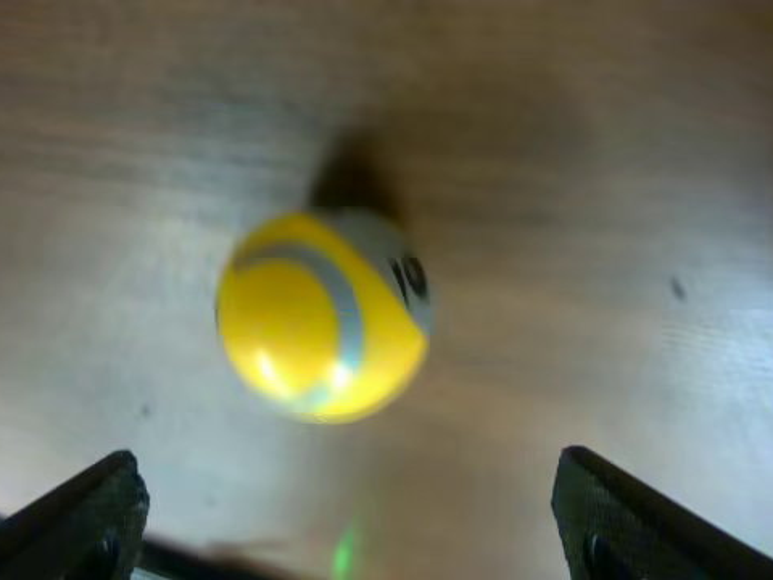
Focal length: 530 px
Query: Across, is the yellow ball bigger than 4.4 in? Write 1 for yes and 0 for no.
Result: 0
